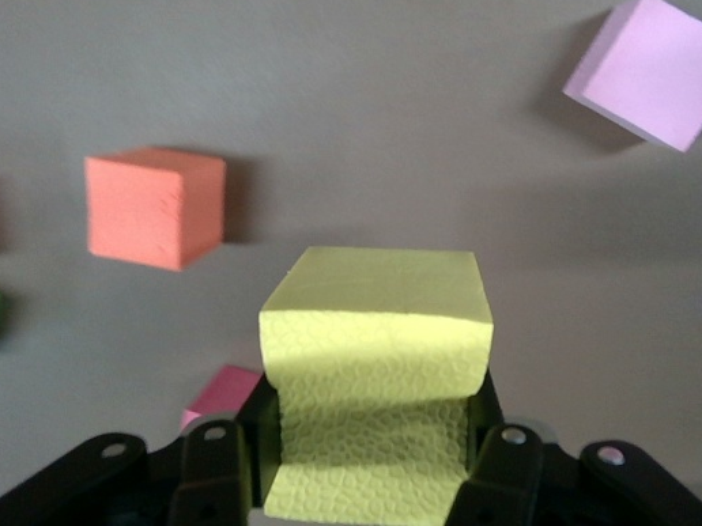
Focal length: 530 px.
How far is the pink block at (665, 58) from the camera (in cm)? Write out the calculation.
Actual size ≈ 6.3 cm
Endpoints: (626, 129), (690, 16)
Size in the image = √((690 − 626)² + (129 − 16)²) = 130 px
Distance = focal length × actual size ÷ size in the image = 530 × 6.3 ÷ 130 = 25.7 cm
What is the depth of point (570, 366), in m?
0.374
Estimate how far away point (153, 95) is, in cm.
35.9
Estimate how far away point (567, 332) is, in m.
0.368
